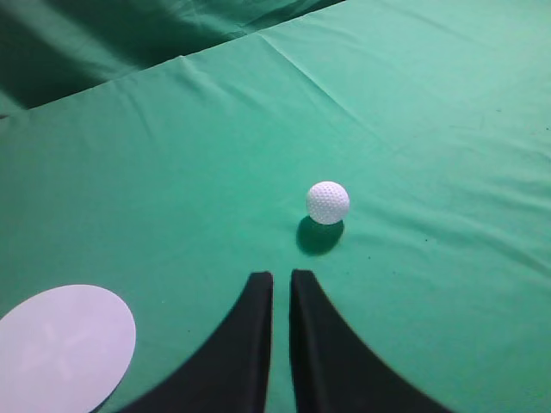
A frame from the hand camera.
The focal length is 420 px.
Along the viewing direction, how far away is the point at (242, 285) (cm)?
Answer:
36.2
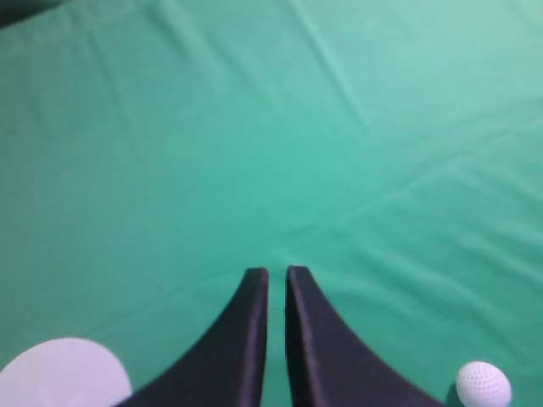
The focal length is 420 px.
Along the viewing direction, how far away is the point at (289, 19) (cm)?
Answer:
47.9
